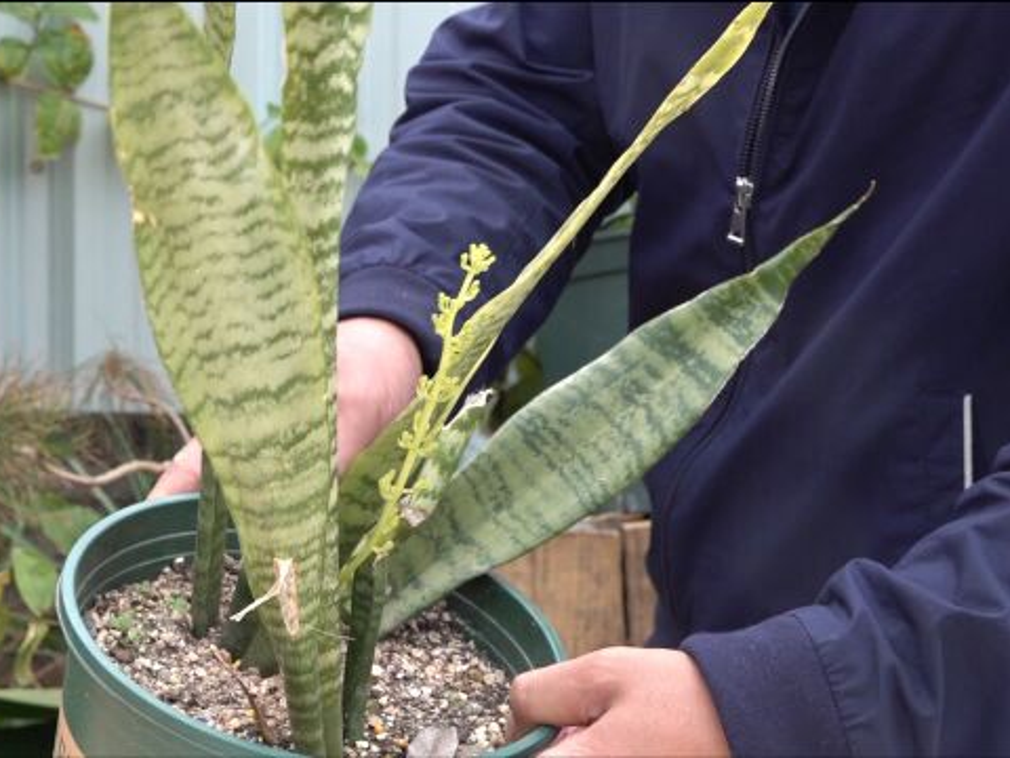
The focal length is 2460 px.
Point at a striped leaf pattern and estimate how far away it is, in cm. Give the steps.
Pixel: (594, 432)
Endpoints: (384, 617), (867, 192)
Size in the image = sqrt((867 - 384)^2 + (617 - 192)^2) = 643 px
Physical size: about 30.6 cm
Distance = focal length * physical size / size in the image = 2460 * 30.6 / 643 = 117.1 cm
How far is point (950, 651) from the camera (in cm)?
123.7
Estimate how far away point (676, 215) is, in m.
1.680
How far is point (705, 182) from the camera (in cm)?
165.6
